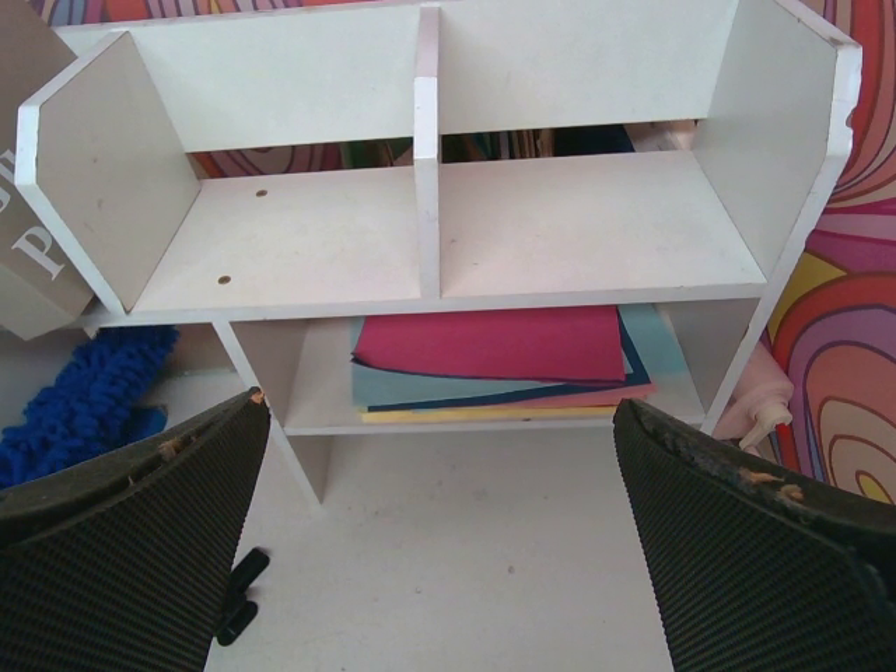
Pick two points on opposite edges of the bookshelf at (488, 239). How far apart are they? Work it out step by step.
True size ≈ 38.5 cm
Endpoints: (82, 272), (819, 213)
Size in the image = sqrt((819 - 82)^2 + (272 - 213)^2) = 739 px
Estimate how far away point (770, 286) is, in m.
0.306
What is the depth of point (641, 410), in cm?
13.3
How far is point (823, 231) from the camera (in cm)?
42.4
